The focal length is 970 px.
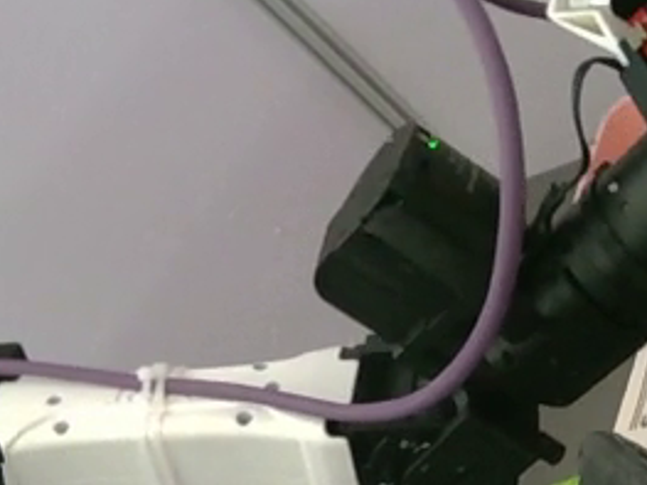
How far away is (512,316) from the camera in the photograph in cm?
35.6

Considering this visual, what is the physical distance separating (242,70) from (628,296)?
33.36 inches

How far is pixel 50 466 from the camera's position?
420 millimetres

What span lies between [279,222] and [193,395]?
707 mm

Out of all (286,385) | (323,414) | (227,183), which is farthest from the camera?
(227,183)

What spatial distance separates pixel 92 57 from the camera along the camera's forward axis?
1.04 meters

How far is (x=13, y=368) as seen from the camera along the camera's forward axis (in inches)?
17.82

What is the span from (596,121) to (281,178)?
0.36 metres

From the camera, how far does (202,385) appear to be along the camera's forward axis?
1.356ft

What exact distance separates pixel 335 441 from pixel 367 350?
0.157ft

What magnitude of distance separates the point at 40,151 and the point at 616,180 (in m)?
0.77

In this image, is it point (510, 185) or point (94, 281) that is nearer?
point (510, 185)

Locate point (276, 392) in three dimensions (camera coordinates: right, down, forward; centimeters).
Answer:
(-1.9, 6.2, 39.6)

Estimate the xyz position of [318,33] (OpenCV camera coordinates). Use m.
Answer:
(-0.006, -0.245, 1.164)

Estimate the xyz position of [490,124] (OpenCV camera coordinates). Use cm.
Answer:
(19.8, -13.8, 115.9)

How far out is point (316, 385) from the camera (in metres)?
0.40

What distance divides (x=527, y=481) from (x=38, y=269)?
524 millimetres

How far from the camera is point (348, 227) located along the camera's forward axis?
353mm

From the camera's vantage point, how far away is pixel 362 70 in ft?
3.88

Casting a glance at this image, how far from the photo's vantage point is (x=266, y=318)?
3.564 ft

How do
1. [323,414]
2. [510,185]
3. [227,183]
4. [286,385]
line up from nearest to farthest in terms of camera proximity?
[510,185] < [323,414] < [286,385] < [227,183]

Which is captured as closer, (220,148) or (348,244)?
(348,244)
